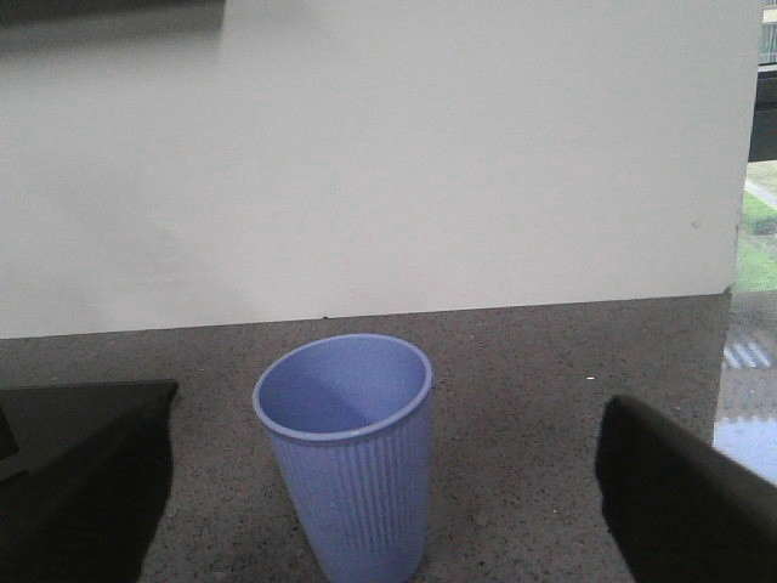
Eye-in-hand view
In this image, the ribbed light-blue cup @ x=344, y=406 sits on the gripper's left.
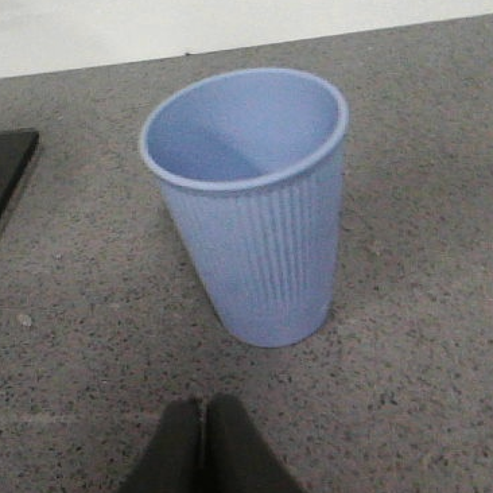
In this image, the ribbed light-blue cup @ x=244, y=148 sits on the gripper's right.
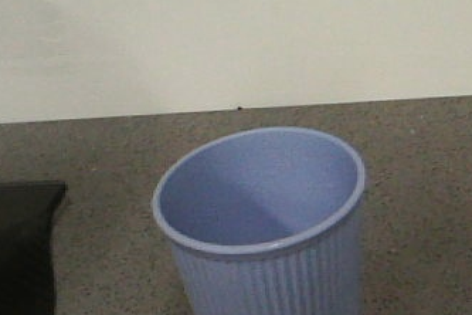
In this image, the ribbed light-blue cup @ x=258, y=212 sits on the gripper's left.
